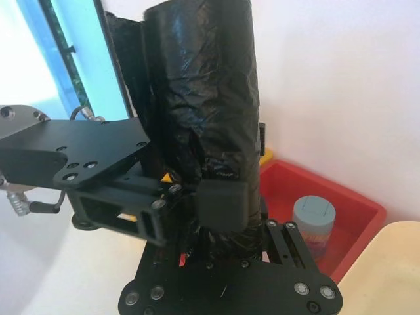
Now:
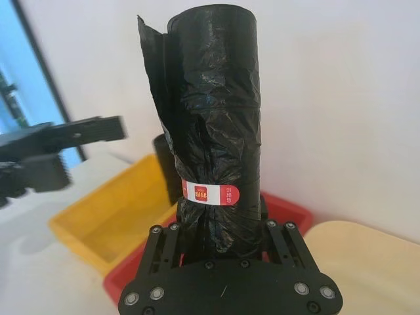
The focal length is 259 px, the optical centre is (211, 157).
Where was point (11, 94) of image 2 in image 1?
[69, 56]
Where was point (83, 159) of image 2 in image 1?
hidden
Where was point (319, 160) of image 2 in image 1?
[409, 151]
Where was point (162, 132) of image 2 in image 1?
hidden
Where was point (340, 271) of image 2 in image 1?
[413, 277]
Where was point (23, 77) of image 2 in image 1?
[83, 40]
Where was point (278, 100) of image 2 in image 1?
[371, 77]
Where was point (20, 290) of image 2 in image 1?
[80, 240]
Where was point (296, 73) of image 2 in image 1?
[405, 44]
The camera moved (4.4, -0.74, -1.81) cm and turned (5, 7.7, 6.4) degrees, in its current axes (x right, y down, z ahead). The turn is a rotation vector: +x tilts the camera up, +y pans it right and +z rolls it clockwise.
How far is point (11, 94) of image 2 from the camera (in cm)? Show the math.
Match in image 1: (69, 56)
Lens distortion: small
Without the rotation = (69, 56) rotated by (-5, -7.7, -6.4) degrees = (15, 93)
Shift in x = 15 − 11 = 4 px, too small to triangulate
Depth by eye ≈ 139.5 cm
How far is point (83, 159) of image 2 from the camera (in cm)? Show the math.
Match in image 1: hidden, so can't triangulate
Depth by eye ≈ 92.0 cm
